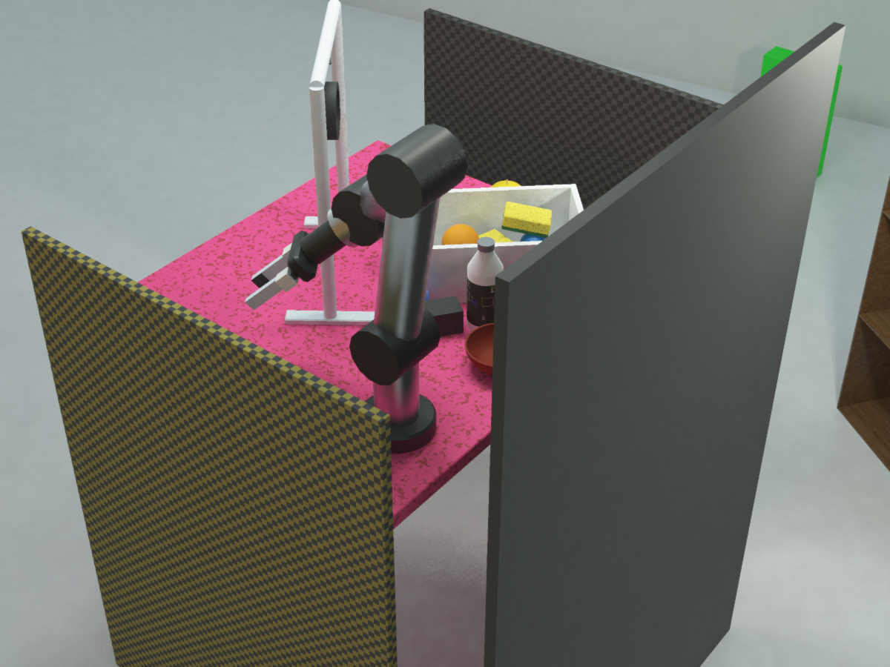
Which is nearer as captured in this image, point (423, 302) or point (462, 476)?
point (423, 302)

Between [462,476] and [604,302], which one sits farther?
[462,476]

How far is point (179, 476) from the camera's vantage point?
7.678 ft

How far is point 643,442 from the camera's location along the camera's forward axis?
7.031 ft

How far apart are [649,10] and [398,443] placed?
10.958 feet

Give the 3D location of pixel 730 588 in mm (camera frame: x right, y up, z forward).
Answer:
(605, -540, 2892)

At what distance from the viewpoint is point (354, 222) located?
2.111 metres

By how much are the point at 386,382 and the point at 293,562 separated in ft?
1.246

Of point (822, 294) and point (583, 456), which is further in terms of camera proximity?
point (822, 294)

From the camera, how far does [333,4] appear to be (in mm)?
2380

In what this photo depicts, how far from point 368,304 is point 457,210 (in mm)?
265

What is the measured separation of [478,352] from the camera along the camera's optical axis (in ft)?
7.683

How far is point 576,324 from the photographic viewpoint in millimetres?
1781

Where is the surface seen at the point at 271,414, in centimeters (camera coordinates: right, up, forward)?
(-26.2, -12.3, 205.8)

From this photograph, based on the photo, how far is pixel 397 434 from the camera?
2135mm

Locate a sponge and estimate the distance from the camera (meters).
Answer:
[526, 219], 2.504 meters

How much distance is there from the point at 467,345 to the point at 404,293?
1.199 ft

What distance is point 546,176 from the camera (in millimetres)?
2942
